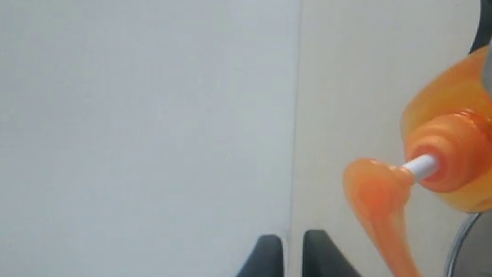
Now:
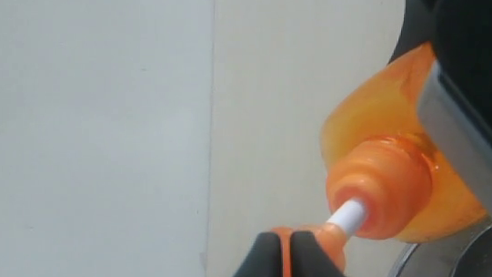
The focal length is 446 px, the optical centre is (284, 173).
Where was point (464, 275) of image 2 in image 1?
out of view
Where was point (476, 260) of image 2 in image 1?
out of view
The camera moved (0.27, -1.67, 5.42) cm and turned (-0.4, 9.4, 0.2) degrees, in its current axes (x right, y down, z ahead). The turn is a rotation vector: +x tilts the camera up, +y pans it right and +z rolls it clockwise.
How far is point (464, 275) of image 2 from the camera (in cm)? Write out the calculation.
In image 1: out of view, so can't triangulate
Estimated depth ≈ 24.6 cm
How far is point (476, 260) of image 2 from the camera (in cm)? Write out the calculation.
In image 1: out of view, so can't triangulate
Estimated depth ≈ 24.8 cm
